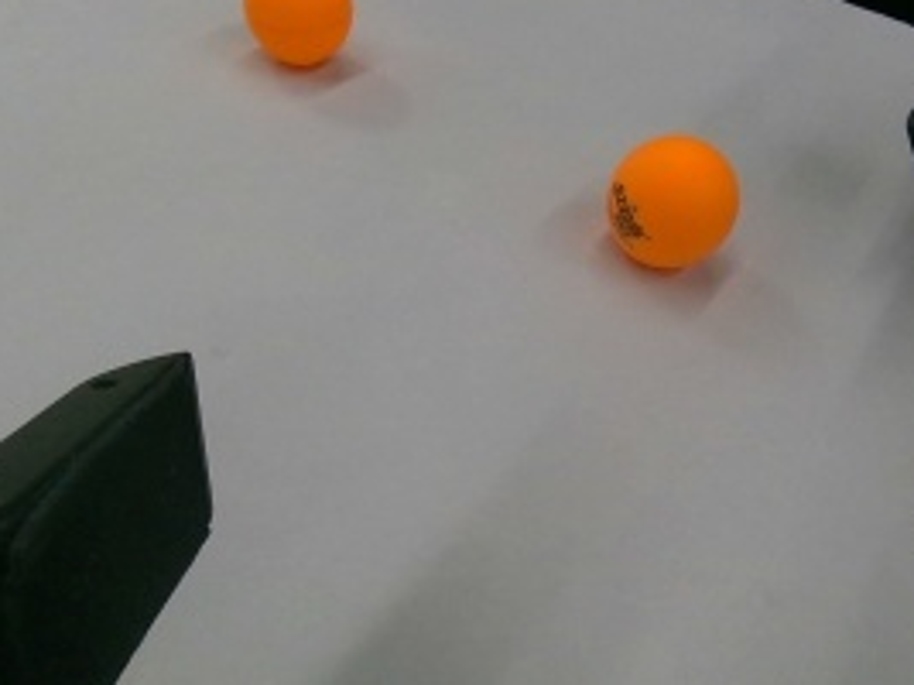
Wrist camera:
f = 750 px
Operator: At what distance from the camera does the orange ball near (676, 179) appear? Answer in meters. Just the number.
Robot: 0.214
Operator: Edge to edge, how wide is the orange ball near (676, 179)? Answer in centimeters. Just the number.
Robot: 3.8
